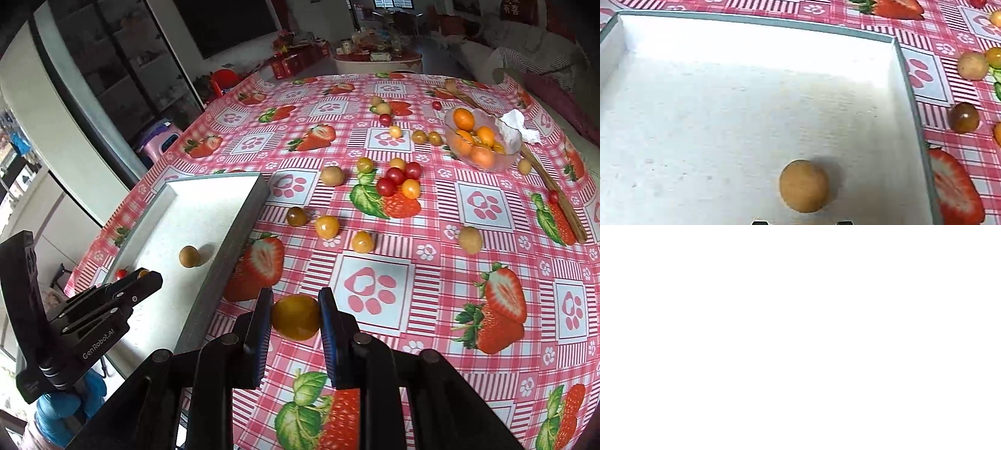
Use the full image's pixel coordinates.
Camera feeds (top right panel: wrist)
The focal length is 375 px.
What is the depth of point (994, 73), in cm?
31.0
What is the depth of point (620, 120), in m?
0.217
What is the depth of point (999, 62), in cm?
30.6
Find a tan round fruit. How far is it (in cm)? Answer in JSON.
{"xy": [804, 185], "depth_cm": 17.5}
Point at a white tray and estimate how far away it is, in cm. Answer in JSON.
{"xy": [600, 63], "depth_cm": 22.6}
